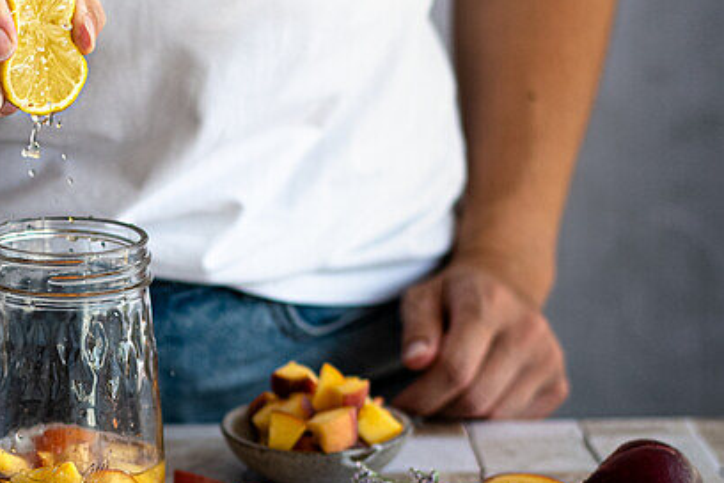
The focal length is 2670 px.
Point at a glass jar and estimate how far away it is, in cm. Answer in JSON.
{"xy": [64, 396], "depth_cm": 127.0}
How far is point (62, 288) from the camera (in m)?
1.254
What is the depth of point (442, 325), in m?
1.517
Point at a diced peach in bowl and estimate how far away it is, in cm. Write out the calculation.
Location: (314, 428)
Opposite edges: (222, 434), (409, 421)
Span in the image = √((409 − 222)² + (434 − 421)²) = 187 px
Actual span ≈ 9.5 cm
Depth = focal length × actual span / span in the image = 2670 × 9.5 / 187 = 135.6 cm
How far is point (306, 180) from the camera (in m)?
1.490
